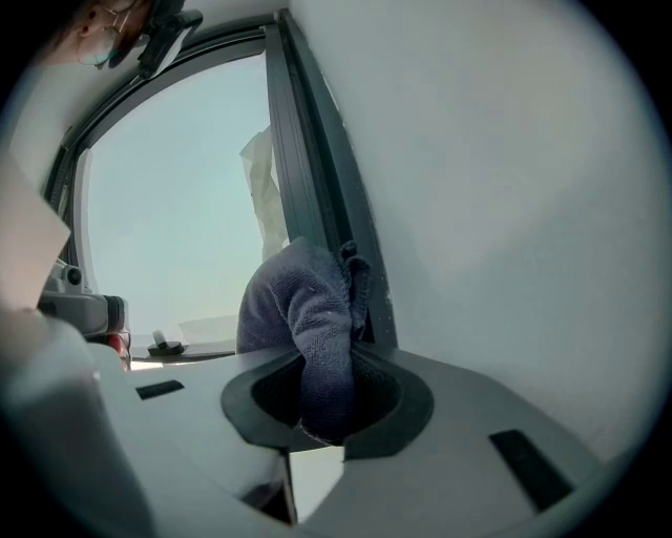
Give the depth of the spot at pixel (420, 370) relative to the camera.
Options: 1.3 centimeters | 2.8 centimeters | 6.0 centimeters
6.0 centimeters
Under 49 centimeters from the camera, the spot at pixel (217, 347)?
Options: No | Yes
Yes
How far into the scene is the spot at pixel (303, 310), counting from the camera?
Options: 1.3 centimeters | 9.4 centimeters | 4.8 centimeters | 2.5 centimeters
9.4 centimeters
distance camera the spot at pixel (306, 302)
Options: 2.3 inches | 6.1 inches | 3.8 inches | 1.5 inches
3.8 inches
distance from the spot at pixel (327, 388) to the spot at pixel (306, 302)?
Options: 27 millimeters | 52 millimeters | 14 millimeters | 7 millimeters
52 millimeters
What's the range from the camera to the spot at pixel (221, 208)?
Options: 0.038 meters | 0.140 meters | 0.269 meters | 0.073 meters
0.269 meters
